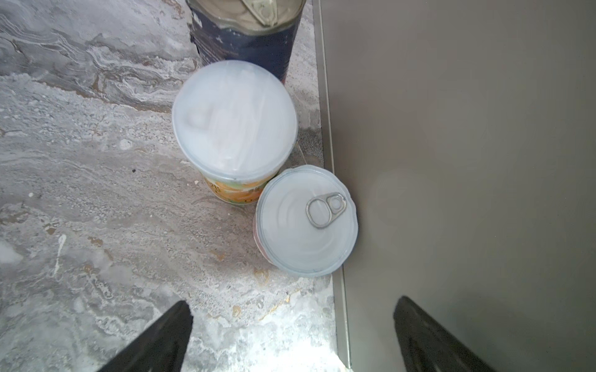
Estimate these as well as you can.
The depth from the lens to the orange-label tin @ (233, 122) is 125 mm.
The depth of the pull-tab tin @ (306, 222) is 150 mm.
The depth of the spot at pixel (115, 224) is 178 mm.
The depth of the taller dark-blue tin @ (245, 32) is 123 mm.
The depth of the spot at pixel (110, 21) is 214 mm.
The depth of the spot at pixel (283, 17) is 127 mm.
